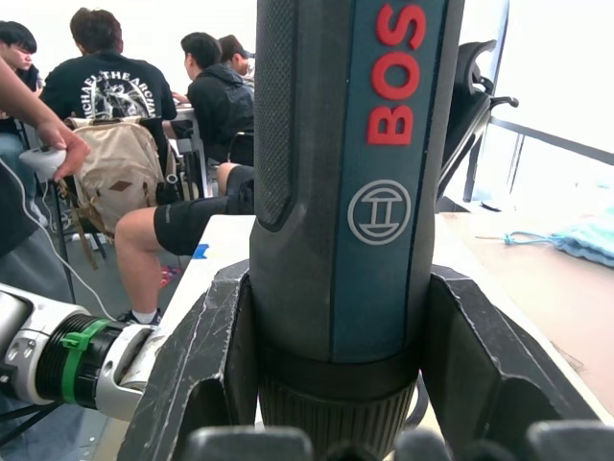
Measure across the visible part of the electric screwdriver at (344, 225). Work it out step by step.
Physical size ≈ 3.2 cm
Opposite edges: (256, 222), (434, 229)
Size in pixels = √((434 - 256)² + (229 - 222)²) = 178 px
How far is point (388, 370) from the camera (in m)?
0.07
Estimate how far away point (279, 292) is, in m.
0.07
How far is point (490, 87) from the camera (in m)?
1.09
